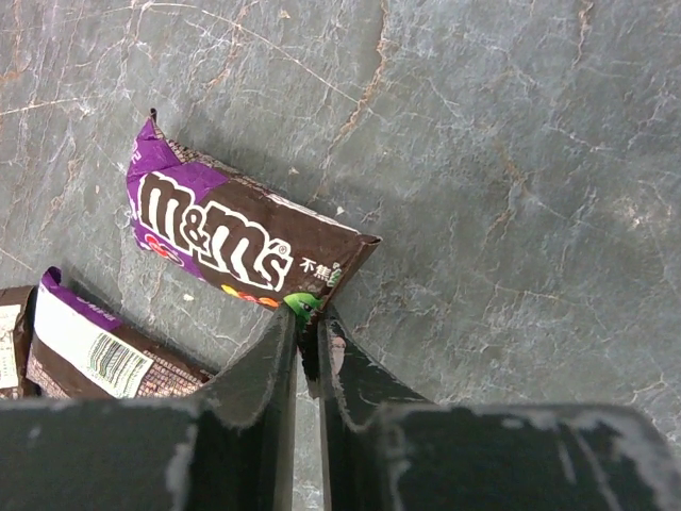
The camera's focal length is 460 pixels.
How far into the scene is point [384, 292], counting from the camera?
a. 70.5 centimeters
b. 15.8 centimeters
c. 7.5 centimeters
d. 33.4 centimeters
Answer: b
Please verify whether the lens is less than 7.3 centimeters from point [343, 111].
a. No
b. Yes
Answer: a
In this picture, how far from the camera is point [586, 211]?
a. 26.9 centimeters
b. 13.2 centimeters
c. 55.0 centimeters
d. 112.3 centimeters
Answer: b
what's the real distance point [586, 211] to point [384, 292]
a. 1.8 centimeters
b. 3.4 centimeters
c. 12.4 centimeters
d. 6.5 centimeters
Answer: d
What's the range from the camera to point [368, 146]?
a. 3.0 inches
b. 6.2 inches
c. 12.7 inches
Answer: b
